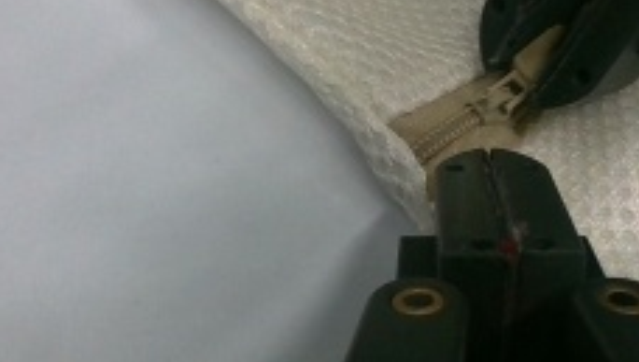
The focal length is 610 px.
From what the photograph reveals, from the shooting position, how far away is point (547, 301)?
70 millimetres

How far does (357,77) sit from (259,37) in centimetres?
2.6

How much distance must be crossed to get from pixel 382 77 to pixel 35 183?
69 mm

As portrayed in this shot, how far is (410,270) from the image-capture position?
82 mm

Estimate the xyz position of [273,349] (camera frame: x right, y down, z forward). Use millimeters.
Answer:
(-8, 29, 108)

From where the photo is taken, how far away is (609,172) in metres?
0.100

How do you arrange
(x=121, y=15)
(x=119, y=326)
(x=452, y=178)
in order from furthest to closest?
(x=121, y=15), (x=119, y=326), (x=452, y=178)

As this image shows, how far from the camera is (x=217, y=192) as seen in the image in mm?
123

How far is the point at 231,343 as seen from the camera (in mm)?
109

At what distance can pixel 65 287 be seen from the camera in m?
0.117

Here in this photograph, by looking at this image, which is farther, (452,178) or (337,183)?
(337,183)

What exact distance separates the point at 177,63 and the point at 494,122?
2.76 inches

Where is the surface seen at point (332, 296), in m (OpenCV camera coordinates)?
(0.003, 0.021, 0.111)

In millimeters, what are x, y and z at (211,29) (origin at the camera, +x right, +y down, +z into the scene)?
(-23, -33, 141)

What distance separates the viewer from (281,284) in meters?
0.113

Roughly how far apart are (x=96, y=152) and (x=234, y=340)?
0.157 ft

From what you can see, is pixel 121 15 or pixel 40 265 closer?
pixel 40 265

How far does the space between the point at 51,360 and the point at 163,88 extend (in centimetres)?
5.6

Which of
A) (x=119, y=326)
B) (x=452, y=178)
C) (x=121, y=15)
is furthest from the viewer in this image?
(x=121, y=15)

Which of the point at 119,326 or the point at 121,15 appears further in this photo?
the point at 121,15

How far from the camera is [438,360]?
60mm

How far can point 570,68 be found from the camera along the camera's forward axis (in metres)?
0.102

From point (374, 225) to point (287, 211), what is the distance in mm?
17
